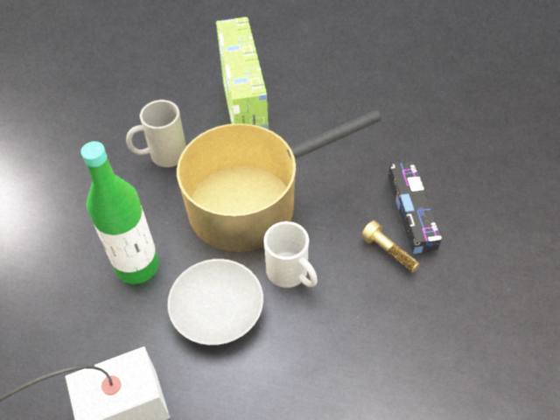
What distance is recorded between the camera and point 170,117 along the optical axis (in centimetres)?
121.7

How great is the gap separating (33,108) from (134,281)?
49.6 centimetres

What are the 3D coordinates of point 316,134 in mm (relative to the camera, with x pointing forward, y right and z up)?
(1276, 72, 151)

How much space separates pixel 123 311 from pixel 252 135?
0.379 meters

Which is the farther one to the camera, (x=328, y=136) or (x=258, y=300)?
(x=328, y=136)

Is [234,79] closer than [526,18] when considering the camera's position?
Yes

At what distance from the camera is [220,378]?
987 mm

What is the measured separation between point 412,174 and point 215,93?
45.7cm

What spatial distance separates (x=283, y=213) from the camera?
1.087m

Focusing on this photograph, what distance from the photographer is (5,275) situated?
3.608 feet

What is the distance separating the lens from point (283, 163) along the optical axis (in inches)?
45.44

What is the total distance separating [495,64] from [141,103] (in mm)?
764

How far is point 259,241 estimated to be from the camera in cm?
110.3

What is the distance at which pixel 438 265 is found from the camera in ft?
3.598

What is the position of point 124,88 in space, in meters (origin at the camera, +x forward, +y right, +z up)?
(1.361, -0.330, 0.258)

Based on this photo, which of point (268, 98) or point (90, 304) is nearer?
point (90, 304)

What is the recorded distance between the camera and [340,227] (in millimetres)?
1146
